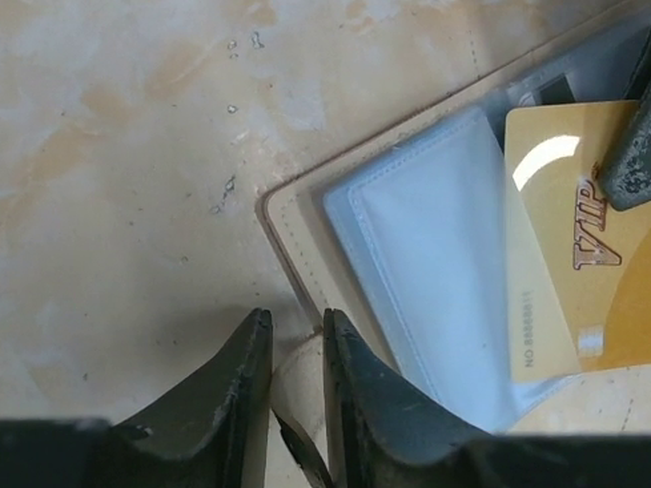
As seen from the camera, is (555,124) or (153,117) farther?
(555,124)

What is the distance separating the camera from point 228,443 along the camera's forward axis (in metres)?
0.067

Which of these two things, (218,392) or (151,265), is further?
(151,265)

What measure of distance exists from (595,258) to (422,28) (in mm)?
87

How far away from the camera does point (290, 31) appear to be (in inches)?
5.98

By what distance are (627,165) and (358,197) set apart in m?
0.076

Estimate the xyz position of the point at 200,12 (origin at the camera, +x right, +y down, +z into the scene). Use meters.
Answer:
(-0.031, -0.058, 0.142)

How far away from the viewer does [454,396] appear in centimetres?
17.2

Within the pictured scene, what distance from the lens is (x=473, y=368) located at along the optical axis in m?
0.174

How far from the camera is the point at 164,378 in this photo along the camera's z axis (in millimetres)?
143

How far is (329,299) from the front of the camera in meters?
0.159

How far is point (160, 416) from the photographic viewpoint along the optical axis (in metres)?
0.079

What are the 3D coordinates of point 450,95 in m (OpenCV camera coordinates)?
(0.037, -0.044, 0.174)

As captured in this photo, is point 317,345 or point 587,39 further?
point 587,39

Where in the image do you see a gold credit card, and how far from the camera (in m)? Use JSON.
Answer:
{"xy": [581, 277], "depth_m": 0.180}

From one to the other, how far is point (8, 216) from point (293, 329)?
0.250ft

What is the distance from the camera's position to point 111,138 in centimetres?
13.5

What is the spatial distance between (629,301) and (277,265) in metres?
0.112
